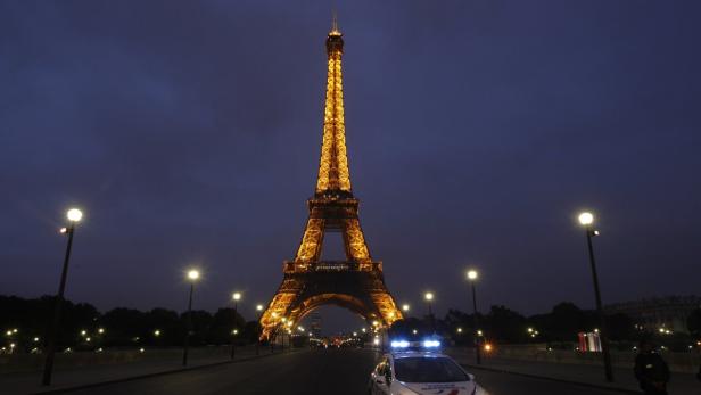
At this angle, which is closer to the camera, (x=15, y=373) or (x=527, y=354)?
(x=15, y=373)

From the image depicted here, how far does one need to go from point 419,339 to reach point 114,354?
1566 inches

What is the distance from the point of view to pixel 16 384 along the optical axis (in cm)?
1892

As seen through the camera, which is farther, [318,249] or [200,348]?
[318,249]

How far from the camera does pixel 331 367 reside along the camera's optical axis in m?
33.9

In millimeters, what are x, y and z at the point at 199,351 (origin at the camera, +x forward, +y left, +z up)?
(50281, 14317, -14587)

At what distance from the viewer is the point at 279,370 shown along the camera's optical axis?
3047cm

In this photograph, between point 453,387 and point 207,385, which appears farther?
point 207,385

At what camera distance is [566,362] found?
32.7m

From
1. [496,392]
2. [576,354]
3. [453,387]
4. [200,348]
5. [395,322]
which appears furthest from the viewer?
[395,322]

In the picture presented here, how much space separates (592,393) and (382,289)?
58354 millimetres

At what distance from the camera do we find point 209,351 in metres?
52.5

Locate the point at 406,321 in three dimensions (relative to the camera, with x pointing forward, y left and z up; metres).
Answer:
(68.19, -7.25, -15.97)

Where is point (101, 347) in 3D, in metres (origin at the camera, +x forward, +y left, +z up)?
(71.44, 33.54, -20.26)

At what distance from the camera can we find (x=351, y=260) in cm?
7906

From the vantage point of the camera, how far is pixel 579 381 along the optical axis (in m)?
20.1

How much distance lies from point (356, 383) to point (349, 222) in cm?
5789

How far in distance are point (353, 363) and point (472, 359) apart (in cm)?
1003

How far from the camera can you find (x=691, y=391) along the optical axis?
1586cm

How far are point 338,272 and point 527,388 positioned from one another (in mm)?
59463

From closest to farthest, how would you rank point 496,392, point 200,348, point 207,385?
1. point 496,392
2. point 207,385
3. point 200,348

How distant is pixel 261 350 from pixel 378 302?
1853 cm

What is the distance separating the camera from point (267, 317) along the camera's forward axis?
238ft
